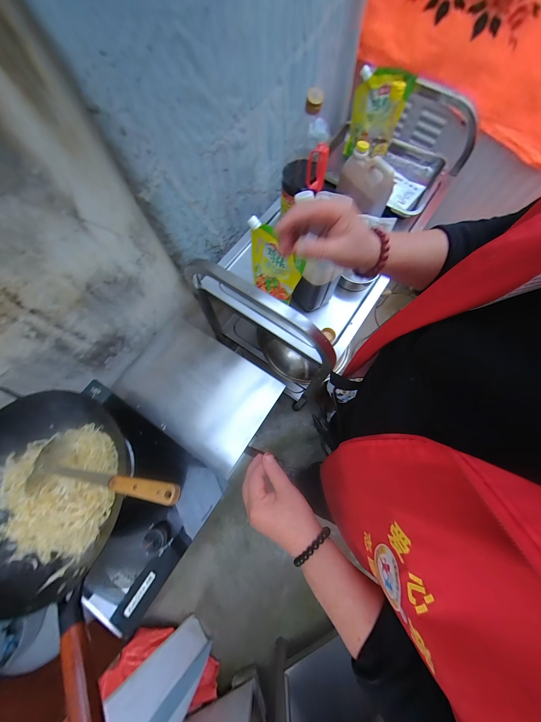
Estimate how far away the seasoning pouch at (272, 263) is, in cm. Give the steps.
Endpoints: (248, 221), (301, 277)
Actual size ≈ 17.4 cm
Size in the image = sqrt((301 - 248)^2 + (277 - 221)^2) = 77 px
Focal length ≈ 240 px
Distance from the camera = focal length * actual size / size in the image = 240 * 17.4 / 77 = 54.2 cm
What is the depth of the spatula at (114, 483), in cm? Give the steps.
Endpoints: (31, 470), (180, 488)
Actual size ≈ 24.8 cm
Size in the image = sqrt((180 - 31)^2 + (488 - 470)^2) = 150 px
Distance from the camera = focal length * actual size / size in the image = 240 * 24.8 / 150 = 39.7 cm
